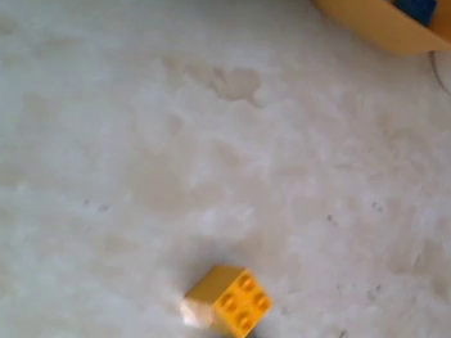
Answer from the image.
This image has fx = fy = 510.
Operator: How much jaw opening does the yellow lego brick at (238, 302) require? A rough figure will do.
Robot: 46 mm
